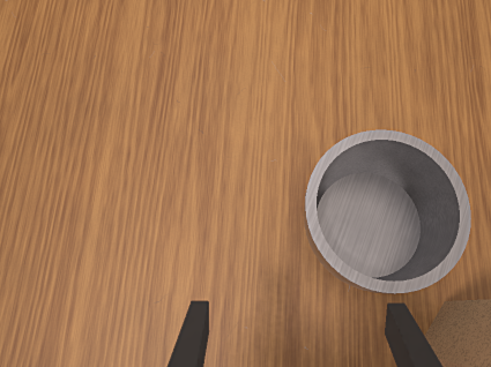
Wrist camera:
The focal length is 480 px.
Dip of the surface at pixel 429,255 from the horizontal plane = 84°
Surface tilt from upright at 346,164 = 6°
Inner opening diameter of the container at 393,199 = 60mm
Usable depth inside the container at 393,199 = 41mm
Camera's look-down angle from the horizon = 76°
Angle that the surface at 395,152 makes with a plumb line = 3°
